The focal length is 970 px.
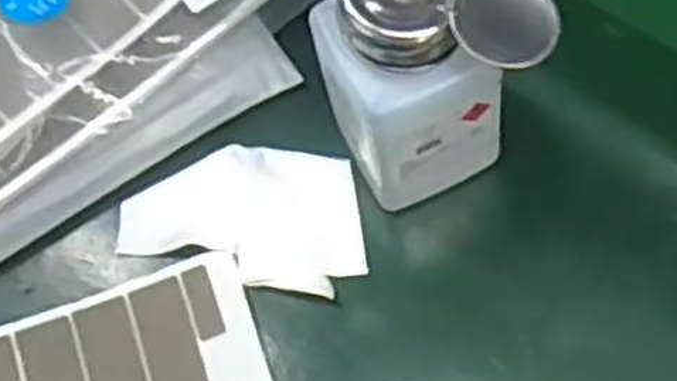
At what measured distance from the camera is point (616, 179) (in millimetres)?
373

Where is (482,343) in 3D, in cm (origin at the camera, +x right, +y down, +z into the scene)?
(5.4, 5.8, 35.9)

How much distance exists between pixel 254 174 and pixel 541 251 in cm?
11.7

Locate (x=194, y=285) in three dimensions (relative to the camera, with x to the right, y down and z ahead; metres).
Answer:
(-0.054, 0.037, 0.378)

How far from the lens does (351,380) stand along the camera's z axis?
0.359 meters

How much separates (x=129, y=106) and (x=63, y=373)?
0.104 metres

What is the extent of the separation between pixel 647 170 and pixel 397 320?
0.382 feet

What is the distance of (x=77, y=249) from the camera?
392 mm

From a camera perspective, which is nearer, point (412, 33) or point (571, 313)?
point (412, 33)

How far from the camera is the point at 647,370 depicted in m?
0.345

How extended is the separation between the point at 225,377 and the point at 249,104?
0.110m

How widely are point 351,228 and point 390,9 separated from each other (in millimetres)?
107

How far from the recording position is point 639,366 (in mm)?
347

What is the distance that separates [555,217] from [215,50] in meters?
0.152

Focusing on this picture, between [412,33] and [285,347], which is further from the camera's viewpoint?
[285,347]

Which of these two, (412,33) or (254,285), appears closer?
(412,33)

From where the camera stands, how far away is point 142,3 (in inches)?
15.62

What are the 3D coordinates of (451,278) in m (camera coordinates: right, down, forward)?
(0.044, 0.034, 0.370)

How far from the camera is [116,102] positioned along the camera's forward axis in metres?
0.391

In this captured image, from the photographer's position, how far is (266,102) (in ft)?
1.317

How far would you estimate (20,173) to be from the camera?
15.14 inches
